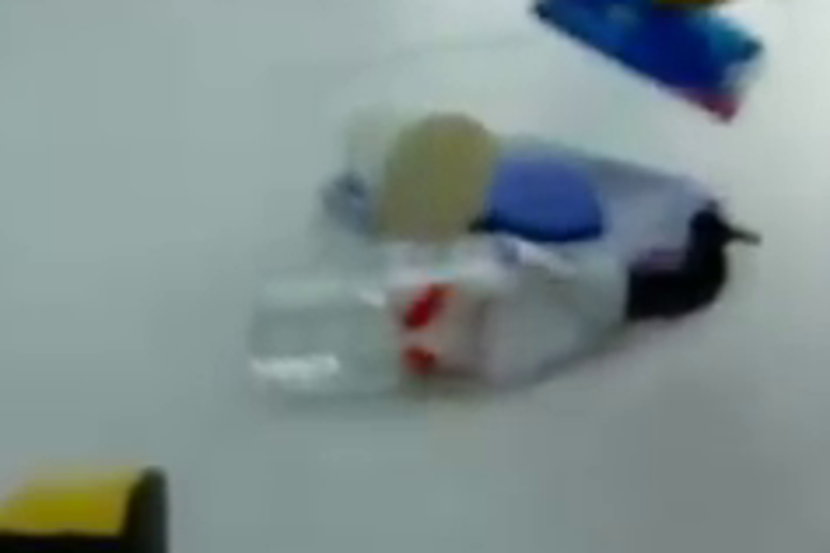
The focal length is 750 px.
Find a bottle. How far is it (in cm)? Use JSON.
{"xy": [478, 309], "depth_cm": 31.6}
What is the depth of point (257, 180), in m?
0.465
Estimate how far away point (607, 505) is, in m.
0.279
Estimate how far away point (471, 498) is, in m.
0.276
